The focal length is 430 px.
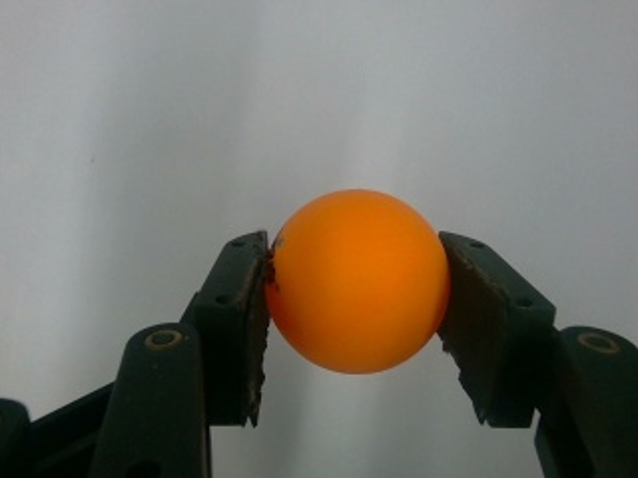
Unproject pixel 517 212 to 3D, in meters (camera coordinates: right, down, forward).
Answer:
(0.089, -0.012, 0.194)

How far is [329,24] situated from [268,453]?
20.2 centimetres

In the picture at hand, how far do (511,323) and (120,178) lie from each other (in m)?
0.192

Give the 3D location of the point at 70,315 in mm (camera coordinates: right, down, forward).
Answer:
(-121, 37, 208)

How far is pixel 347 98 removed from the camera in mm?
197

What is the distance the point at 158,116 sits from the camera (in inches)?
8.01

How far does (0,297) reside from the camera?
21.0 centimetres

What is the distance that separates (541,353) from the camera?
0.214 feet

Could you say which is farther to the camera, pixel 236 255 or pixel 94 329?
pixel 94 329

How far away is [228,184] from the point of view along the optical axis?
0.202 metres

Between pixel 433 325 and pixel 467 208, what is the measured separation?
12.8cm

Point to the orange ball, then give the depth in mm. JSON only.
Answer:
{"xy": [355, 279], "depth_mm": 71}

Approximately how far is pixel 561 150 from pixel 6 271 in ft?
0.876

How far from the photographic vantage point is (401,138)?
0.643 ft

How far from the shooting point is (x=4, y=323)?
0.210m

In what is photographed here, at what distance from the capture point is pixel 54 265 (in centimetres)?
20.8
